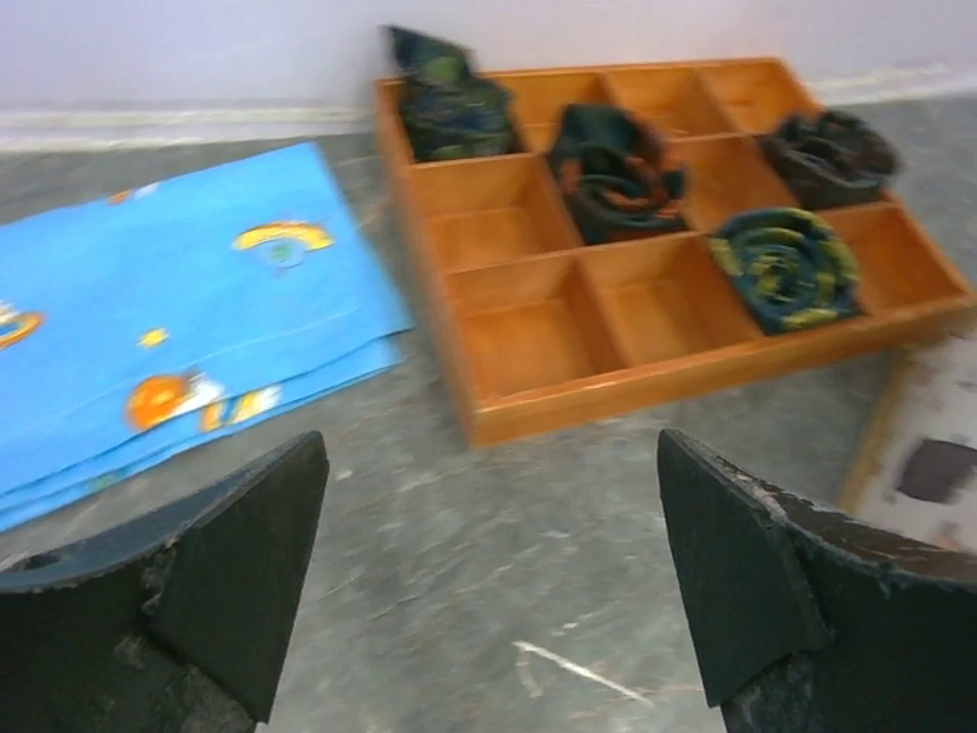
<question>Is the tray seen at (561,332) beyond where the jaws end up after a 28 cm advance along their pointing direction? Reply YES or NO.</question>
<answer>NO</answer>
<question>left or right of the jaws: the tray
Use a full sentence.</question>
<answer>In this image, the tray sits on the gripper's right.</answer>
